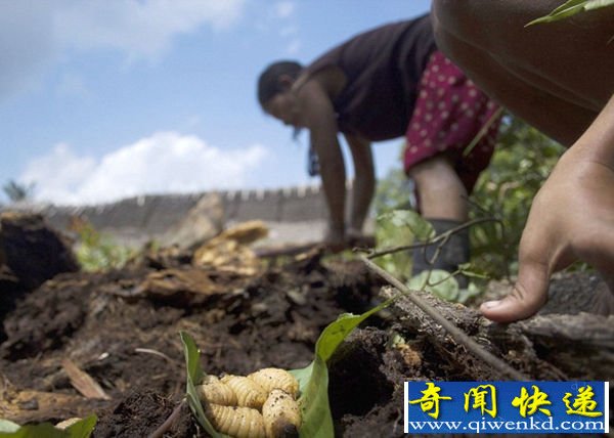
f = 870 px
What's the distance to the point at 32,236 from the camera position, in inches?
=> 119.9 in
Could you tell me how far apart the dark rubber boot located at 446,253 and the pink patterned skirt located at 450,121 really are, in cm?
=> 50.8 cm
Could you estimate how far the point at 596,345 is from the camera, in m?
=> 1.517 m
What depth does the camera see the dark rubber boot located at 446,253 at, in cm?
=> 261.7 cm
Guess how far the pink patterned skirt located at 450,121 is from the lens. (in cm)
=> 288.3 cm
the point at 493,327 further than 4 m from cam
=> No
